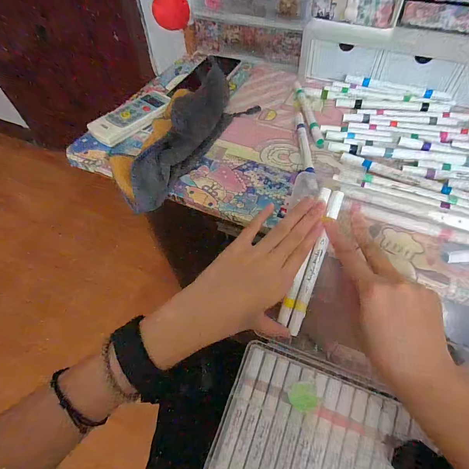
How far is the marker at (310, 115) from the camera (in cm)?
44.5
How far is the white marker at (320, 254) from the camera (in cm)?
30.7
